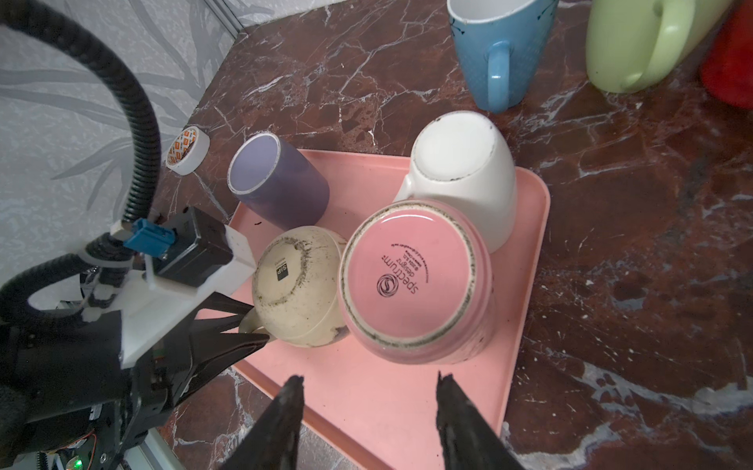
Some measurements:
Width across the pink mug at <414, 281>, please. Report lengths in cm. Just the number. Answer: 8.1
Tell me how wide the purple mug at <275, 181> is. Report lengths in cm. Just the number. Answer: 7.8
Hey, which is nearer the camera, the pink mug at <414, 281> or the green mug at <644, 35>? Answer: pink mug
What distance is the purple mug at <275, 181> from the camera at (cm)? Just the number. Answer: 27.0
